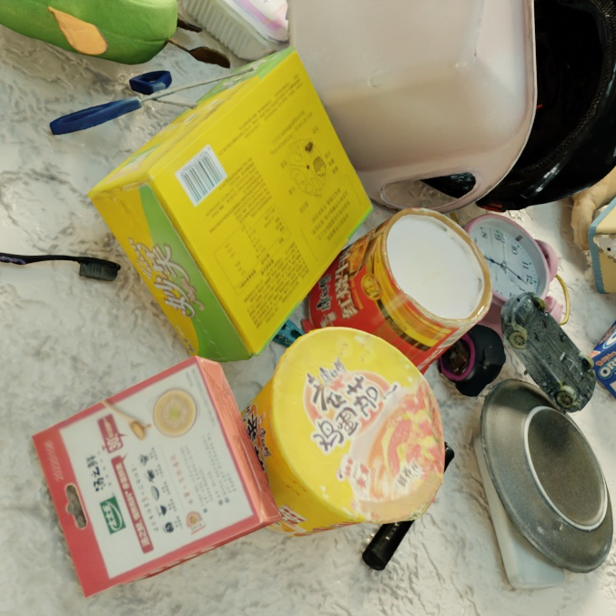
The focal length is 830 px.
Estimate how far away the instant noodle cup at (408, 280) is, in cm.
69.9
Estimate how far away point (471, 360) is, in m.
0.72
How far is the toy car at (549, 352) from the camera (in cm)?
75.0
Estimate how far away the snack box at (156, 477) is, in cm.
53.8
